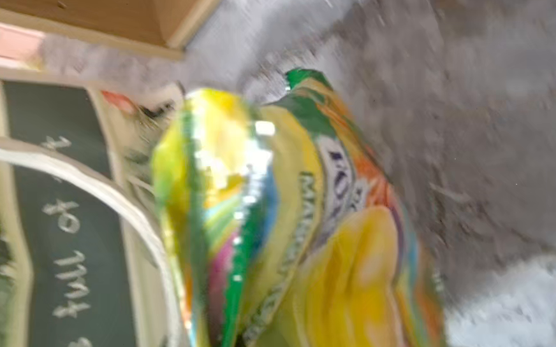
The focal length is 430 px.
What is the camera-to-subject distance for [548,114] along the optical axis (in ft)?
0.602

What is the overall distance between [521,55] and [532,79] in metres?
0.011

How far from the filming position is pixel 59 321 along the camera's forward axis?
0.710ft

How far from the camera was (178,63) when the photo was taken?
0.349m

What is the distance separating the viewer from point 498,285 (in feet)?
0.647

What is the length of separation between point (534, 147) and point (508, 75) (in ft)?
0.096

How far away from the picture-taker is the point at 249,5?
293mm

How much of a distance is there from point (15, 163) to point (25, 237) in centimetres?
4.2

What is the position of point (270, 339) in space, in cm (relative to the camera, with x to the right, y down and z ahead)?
(-0.3, 3.2, 9.6)

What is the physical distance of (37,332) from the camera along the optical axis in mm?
208

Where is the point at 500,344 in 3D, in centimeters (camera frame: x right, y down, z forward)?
(8.6, 6.2, 19.8)

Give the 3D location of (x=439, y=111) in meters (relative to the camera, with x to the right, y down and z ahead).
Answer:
(0.072, -0.029, 0.210)

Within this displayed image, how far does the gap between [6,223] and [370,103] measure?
205mm

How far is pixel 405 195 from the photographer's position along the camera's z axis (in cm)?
22.1

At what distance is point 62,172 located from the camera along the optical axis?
0.796 feet

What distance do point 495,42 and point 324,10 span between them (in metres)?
0.094

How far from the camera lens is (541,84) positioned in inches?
7.26
